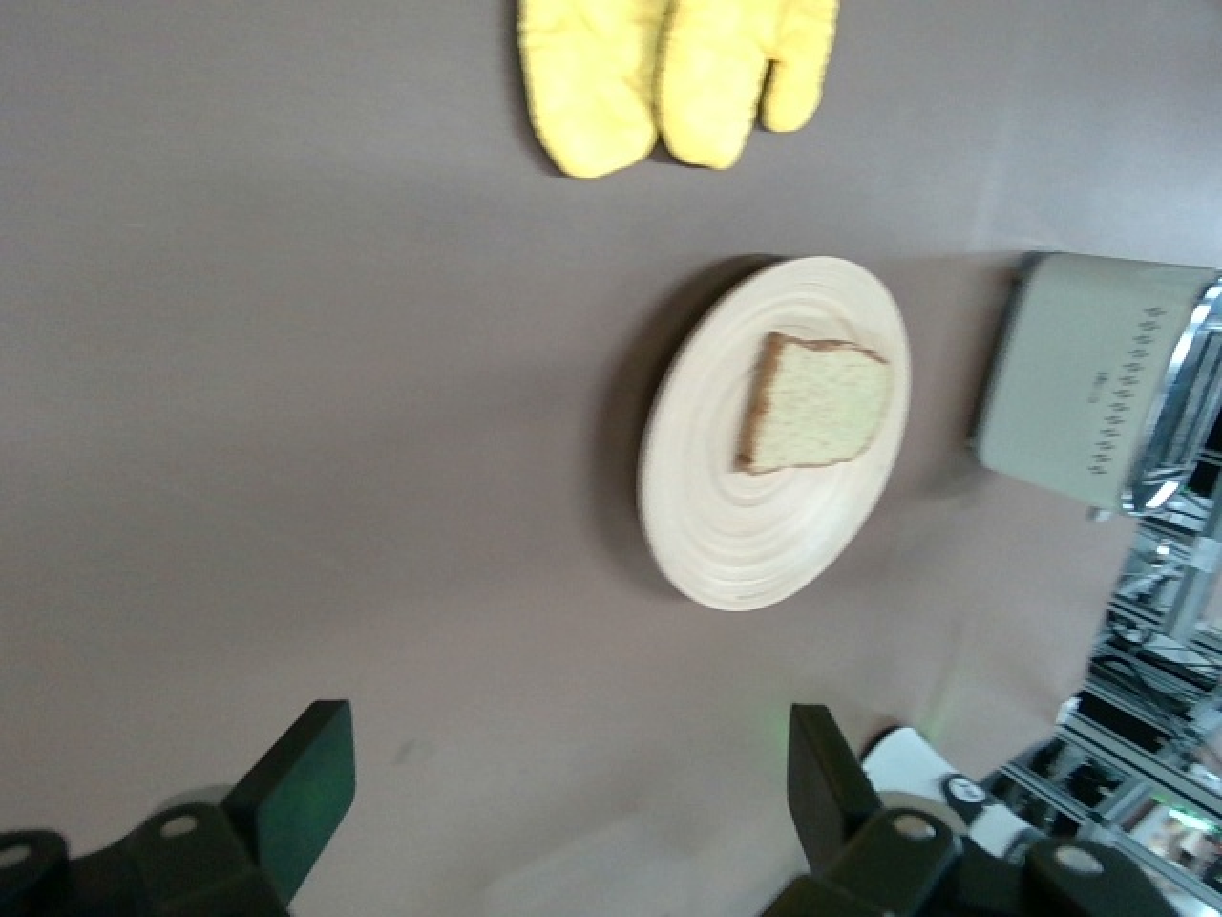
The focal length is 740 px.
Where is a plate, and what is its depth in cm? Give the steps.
Position in the image: (739, 539)
Opposite edges: (691, 598), (857, 267)
Size in pixels = √((857 - 691)² + (598 - 267)²) = 370 px
Actual size ≈ 29.2 cm
Distance = focal length · actual size / size in pixels = 740 · 29.2 / 370 = 58.4 cm
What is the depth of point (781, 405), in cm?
59.6
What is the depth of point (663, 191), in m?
0.502
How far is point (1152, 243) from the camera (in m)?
0.972
